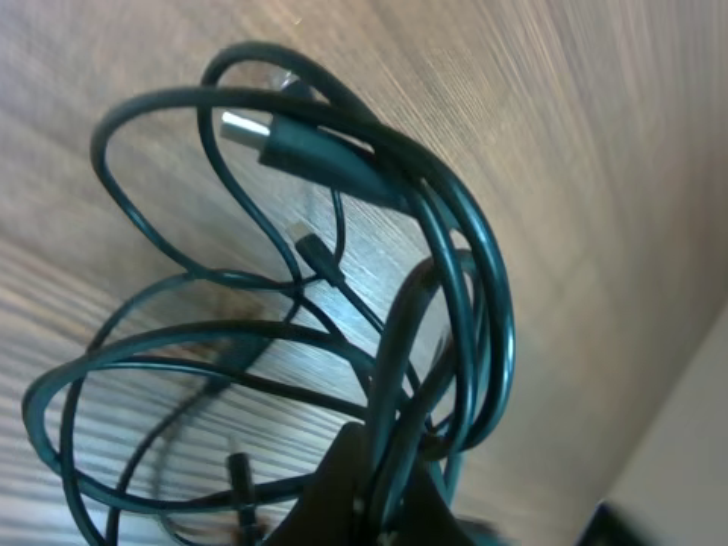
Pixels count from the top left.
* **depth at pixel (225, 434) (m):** 0.27
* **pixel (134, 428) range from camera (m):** 0.23
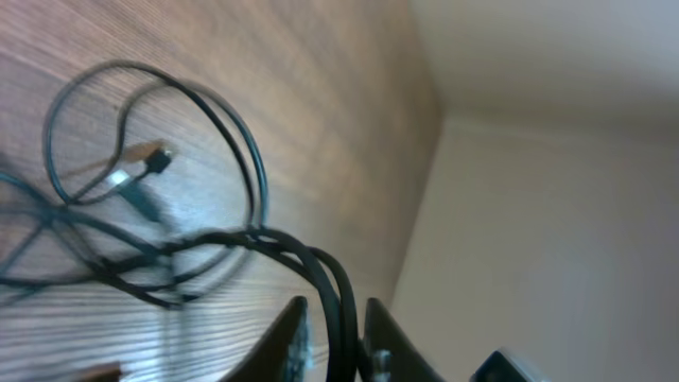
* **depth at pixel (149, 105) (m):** 0.26
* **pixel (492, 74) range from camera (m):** 0.74
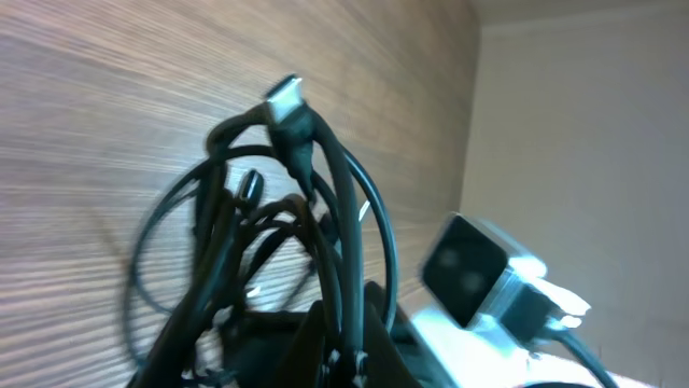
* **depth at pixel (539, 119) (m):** 0.82
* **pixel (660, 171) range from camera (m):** 0.71
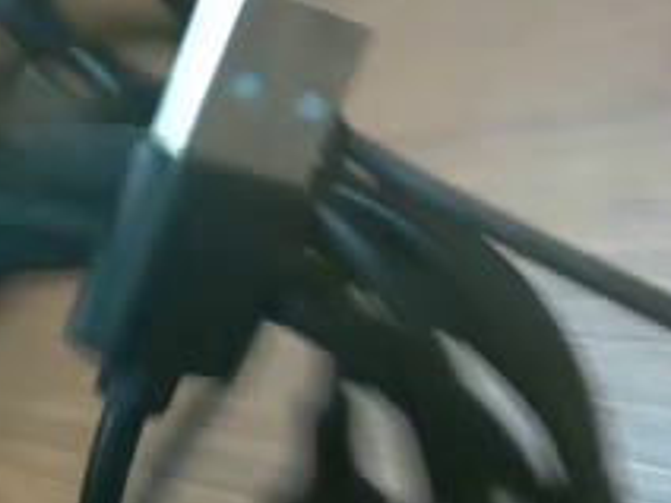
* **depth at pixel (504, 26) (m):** 0.37
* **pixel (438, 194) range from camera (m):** 0.36
